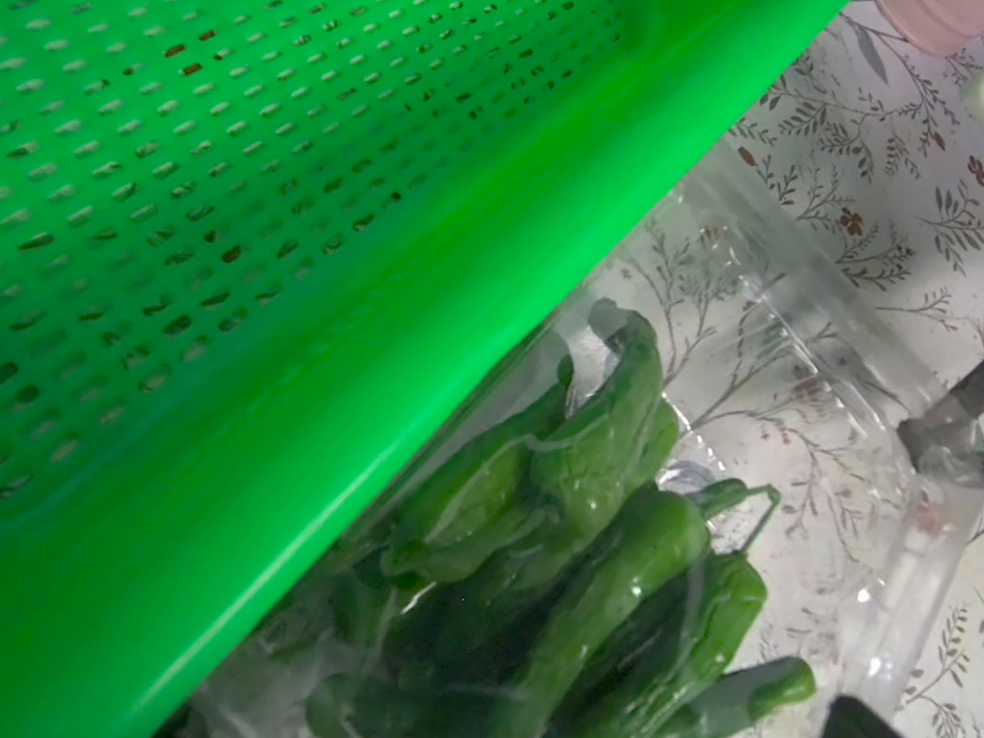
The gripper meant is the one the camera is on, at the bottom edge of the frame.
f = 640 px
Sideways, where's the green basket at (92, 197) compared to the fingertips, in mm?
Left 107 mm
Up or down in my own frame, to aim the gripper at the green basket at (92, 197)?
Up
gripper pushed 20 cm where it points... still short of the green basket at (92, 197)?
No
